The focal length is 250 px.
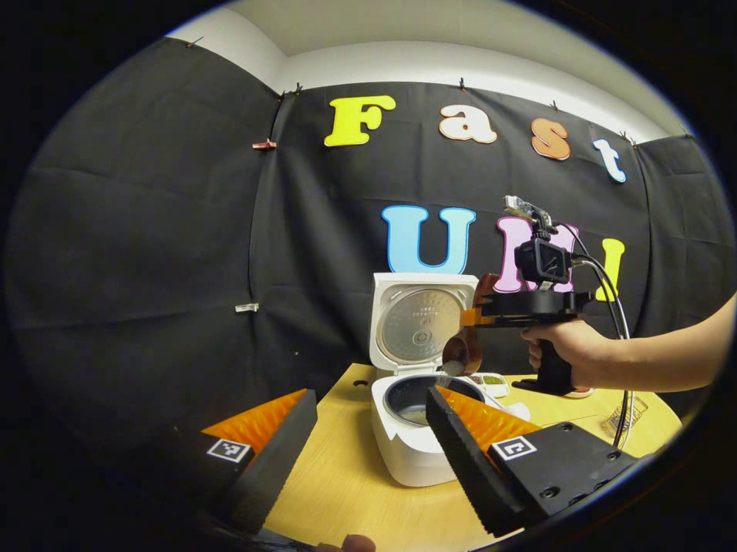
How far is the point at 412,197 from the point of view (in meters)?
0.835

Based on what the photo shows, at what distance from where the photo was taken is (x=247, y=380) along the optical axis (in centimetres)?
83.0

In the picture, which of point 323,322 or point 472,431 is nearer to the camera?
point 472,431

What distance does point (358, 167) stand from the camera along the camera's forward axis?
2.791ft

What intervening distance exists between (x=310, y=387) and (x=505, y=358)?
31.86 inches

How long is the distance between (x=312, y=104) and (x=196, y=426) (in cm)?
155.7

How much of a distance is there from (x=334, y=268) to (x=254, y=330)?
0.434m

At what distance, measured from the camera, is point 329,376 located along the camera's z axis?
92.9 centimetres

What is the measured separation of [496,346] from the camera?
805 millimetres

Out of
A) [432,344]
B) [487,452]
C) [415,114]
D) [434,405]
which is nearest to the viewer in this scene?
[487,452]

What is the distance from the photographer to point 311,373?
0.929 m

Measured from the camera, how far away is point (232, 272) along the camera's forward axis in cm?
78.8

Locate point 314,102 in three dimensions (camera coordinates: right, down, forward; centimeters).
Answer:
(-24.0, -90.8, 85.0)

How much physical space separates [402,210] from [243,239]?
59.6cm

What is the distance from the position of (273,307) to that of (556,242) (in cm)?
113.9

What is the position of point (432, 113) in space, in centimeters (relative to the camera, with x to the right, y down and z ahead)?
(27.1, -77.0, 79.4)

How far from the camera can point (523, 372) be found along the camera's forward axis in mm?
789

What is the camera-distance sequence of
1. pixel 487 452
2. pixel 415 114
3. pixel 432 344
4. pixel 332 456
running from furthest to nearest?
pixel 415 114
pixel 432 344
pixel 332 456
pixel 487 452

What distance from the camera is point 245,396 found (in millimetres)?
801

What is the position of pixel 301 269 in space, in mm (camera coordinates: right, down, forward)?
(-251, -27, 904)

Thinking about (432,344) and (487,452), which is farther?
(432,344)

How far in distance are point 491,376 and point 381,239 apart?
686 millimetres

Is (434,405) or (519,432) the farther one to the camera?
(434,405)
